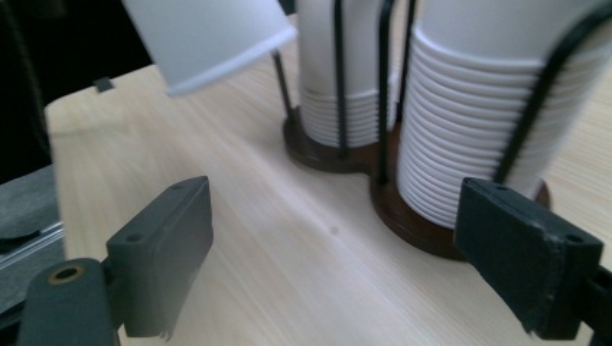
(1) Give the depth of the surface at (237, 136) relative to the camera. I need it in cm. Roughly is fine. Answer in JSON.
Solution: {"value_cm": 29}
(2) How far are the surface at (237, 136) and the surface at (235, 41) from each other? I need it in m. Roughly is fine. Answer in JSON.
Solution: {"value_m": 0.16}
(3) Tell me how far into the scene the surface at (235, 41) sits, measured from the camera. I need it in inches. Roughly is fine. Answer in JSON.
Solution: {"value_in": 5}
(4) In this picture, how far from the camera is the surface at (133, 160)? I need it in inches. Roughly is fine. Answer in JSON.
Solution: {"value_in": 11}
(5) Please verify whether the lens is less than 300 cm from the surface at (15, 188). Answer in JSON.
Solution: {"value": true}
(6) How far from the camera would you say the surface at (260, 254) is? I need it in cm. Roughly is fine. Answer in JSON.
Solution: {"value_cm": 19}
